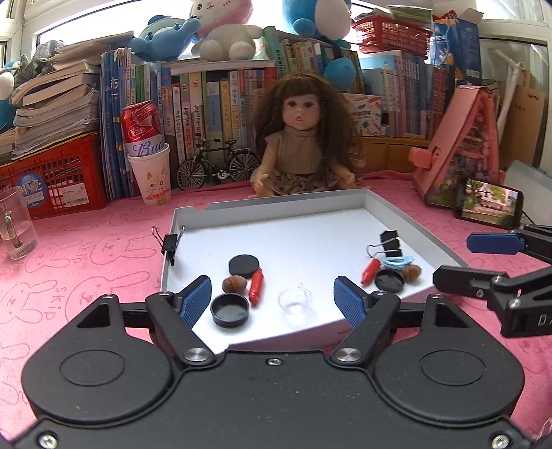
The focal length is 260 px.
[request] I want the depth gap: how far behind the spot at pixel [344, 297] is the spot at pixel [225, 292]? I need it in cm.
[reply] 11.3
[request] What's the distance to the spot at pixel [457, 130] from the camera position? I need it in cm.
[reply] 35.7
[request] What's the z-distance of the spot at pixel [319, 197] from the camera? I need it in cm.
[reply] 38.7
[request] Is the spot at pixel [71, 182] more than 70 cm from where the picture was taken? (yes/no)
[reply] No.
[request] camera distance: the spot at pixel [443, 199] less than the spot at pixel [135, 242]? (yes/no)
[reply] No.
[request] Please give distance of the spot at pixel [135, 242] from the spot at pixel [225, 292]. I need it in cm.
[reply] 17.3
[request] Give the 3D distance separating the spot at pixel [319, 197] and the spot at pixel [457, 130]. I need it in cm.
[reply] 29.2
